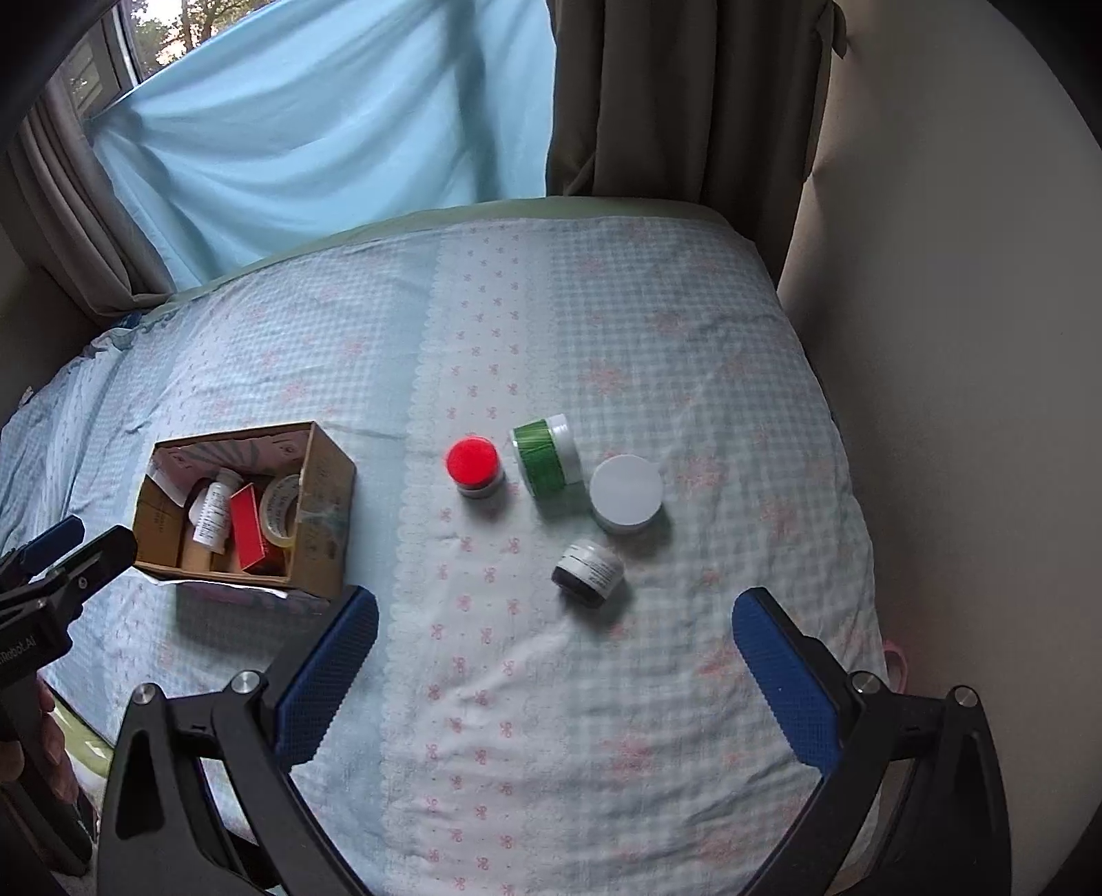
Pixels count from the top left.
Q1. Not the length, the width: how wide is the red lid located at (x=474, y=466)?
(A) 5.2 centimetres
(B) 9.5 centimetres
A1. (A) 5.2 centimetres

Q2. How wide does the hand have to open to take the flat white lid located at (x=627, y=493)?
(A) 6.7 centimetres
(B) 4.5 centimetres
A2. (A) 6.7 centimetres

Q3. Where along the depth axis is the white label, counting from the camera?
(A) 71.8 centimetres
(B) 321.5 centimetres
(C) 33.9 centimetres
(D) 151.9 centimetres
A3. (C) 33.9 centimetres

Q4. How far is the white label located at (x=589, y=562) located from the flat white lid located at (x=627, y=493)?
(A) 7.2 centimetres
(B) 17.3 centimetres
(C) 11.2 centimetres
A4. (A) 7.2 centimetres

